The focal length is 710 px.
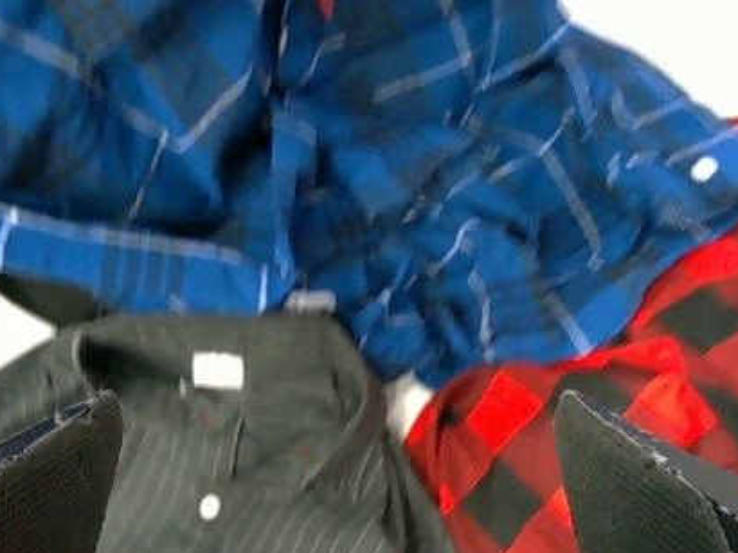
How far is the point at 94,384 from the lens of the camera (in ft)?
1.420

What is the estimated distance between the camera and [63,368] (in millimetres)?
481

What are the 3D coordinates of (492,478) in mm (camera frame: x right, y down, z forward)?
(73, 120, 414)

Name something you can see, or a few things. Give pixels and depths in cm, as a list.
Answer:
- collar (353, 433): 40.5 cm

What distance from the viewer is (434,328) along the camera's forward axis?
0.460 metres

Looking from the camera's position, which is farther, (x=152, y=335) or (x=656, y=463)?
(x=152, y=335)

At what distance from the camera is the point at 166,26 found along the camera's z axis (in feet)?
1.098

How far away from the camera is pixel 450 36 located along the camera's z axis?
499mm

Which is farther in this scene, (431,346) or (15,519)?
(431,346)

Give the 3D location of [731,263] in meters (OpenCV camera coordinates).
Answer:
(0.224, -0.008, 0.439)

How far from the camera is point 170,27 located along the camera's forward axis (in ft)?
1.103

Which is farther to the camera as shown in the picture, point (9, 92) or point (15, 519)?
point (9, 92)

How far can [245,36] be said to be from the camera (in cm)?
36.3

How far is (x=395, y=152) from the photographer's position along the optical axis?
1.630ft

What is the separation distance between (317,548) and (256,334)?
13.2 centimetres

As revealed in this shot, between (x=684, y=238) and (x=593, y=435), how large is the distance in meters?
0.360

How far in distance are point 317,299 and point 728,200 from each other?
0.895 ft

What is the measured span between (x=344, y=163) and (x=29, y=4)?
0.742ft
